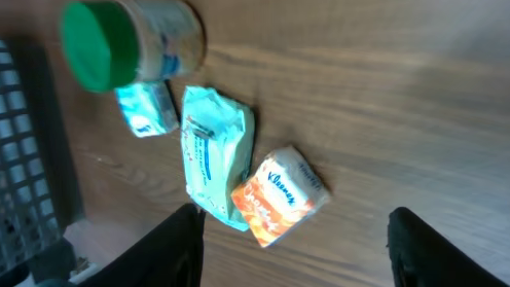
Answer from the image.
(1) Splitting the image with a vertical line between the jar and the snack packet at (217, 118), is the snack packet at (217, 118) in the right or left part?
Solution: right
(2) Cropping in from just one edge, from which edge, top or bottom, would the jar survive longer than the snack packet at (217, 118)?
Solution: bottom
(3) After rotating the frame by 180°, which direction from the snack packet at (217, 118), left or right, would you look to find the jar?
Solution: right
